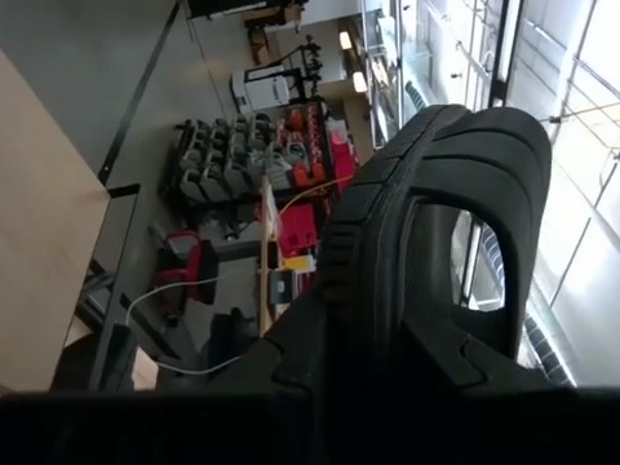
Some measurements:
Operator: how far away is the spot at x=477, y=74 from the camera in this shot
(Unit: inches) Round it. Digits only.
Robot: 156
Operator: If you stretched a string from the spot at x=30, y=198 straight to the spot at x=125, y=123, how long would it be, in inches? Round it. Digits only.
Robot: 101
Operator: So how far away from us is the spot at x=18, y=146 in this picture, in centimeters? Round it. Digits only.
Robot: 29
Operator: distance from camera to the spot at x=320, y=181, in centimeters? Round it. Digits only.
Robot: 281
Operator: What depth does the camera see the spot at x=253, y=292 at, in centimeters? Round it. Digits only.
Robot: 271
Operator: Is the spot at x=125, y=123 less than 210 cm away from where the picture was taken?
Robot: No
